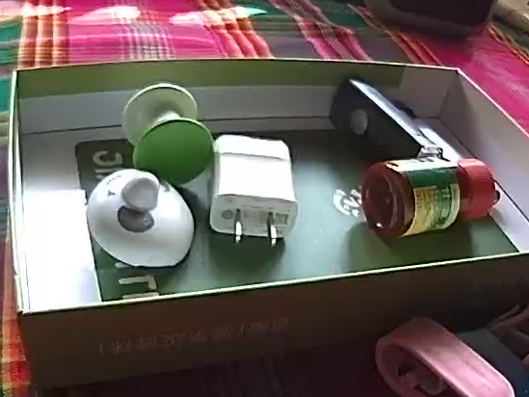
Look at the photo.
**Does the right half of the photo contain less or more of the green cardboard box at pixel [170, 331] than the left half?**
less

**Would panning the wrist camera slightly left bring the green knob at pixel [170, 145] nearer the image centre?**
yes

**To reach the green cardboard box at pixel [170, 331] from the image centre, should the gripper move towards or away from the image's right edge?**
away from

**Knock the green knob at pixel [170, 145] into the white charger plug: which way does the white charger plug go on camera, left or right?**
right

